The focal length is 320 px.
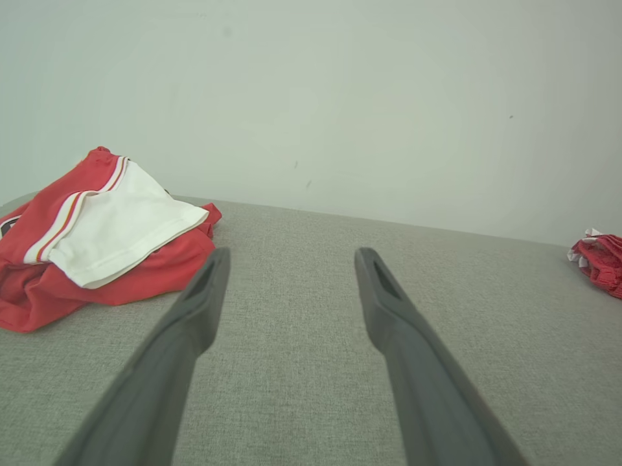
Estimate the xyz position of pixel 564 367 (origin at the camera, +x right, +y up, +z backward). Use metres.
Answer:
(0.240, -0.127, -0.293)

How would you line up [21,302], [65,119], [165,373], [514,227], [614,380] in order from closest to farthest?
[165,373]
[21,302]
[614,380]
[65,119]
[514,227]

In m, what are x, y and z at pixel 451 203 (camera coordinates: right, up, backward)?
(0.310, 0.064, -0.707)

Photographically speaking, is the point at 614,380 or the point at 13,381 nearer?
the point at 13,381

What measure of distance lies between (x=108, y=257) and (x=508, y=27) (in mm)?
718

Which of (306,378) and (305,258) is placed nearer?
(306,378)

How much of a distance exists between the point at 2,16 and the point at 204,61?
33.4cm

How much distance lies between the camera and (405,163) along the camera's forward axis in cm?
65.5

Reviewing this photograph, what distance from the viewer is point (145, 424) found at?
0.053m

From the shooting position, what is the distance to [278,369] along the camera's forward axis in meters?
0.233

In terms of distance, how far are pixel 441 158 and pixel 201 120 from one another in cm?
48.0

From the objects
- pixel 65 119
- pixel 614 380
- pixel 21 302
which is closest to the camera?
pixel 21 302

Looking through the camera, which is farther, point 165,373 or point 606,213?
point 606,213

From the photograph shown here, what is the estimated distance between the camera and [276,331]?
0.262 metres

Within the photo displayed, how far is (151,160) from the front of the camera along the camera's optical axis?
589 mm

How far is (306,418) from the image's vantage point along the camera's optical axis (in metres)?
0.207

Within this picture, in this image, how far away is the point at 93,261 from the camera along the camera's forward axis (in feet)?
0.787

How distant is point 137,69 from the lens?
0.521 m

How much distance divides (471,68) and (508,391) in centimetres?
56.1

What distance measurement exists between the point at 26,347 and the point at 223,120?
0.475m

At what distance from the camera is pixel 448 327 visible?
31.0 centimetres

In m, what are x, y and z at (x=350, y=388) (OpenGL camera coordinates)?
(0.031, -0.118, -0.232)

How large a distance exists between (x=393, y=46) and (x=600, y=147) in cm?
51.9
